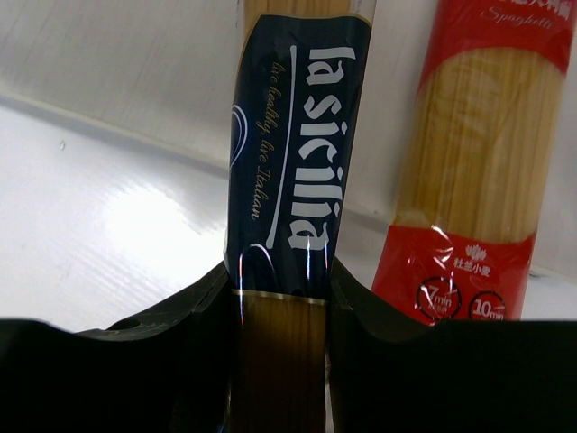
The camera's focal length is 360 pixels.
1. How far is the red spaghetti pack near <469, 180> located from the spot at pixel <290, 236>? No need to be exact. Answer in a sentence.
The distance separating the red spaghetti pack near <469, 180> and the spot at pixel <290, 236> is roughly 12 cm.
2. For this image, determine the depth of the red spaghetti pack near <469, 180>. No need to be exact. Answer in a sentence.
Seen from the camera, the red spaghetti pack near <469, 180> lies at a depth of 18 cm.
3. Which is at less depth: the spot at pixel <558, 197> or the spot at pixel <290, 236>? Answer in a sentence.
From the camera's viewpoint, the closer of the spot at pixel <558, 197> and the spot at pixel <290, 236> is the spot at pixel <290, 236>.
